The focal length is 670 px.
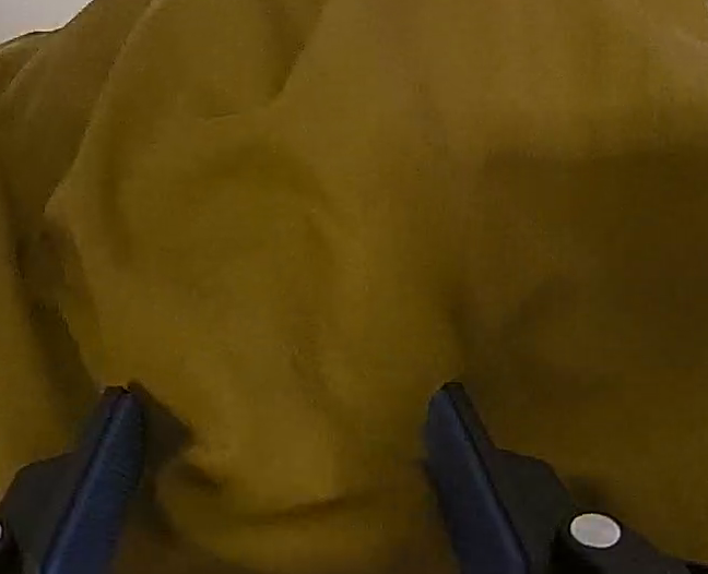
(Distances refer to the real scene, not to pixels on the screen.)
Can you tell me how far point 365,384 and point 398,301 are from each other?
17mm

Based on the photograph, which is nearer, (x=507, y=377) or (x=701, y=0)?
(x=507, y=377)

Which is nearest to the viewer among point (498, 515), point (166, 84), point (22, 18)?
point (498, 515)

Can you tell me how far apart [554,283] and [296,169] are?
56mm

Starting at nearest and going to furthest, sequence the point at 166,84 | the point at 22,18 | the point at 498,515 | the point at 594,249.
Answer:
the point at 498,515, the point at 594,249, the point at 166,84, the point at 22,18

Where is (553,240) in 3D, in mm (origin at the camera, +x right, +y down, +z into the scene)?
(38, -8, 126)

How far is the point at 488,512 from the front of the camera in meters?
0.085

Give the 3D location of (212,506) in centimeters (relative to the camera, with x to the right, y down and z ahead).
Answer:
(-2.6, 4.2, 12.1)

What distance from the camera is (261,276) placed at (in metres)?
0.135

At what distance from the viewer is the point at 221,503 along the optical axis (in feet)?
0.394

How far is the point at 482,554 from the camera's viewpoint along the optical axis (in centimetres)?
8.5

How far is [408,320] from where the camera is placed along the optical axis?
0.128 m

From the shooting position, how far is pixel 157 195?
5.67 inches

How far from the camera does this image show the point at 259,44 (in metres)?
0.151

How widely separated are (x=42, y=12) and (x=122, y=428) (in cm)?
66.5

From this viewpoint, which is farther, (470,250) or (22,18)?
(22,18)

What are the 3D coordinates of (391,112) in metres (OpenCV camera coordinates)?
(0.008, -0.036, 0.137)

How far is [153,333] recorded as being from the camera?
0.440ft

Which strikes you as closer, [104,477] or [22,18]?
[104,477]

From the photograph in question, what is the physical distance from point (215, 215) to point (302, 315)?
0.029 meters

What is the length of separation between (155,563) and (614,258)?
0.341 feet

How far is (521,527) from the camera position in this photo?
81 mm
